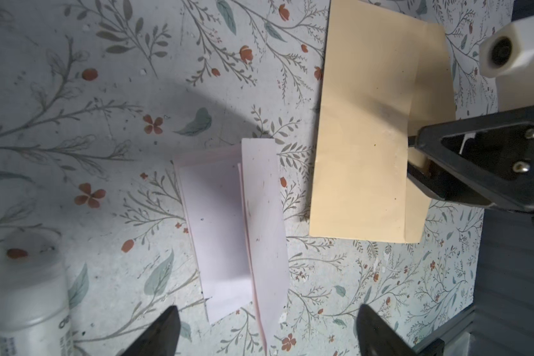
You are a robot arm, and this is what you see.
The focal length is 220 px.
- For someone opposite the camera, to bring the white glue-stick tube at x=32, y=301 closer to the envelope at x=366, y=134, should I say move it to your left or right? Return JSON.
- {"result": "left"}
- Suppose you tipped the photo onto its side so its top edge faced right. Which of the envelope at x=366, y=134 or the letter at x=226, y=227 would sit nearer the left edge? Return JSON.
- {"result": "the letter"}
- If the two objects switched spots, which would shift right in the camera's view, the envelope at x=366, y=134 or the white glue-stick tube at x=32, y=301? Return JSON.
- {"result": "the white glue-stick tube"}
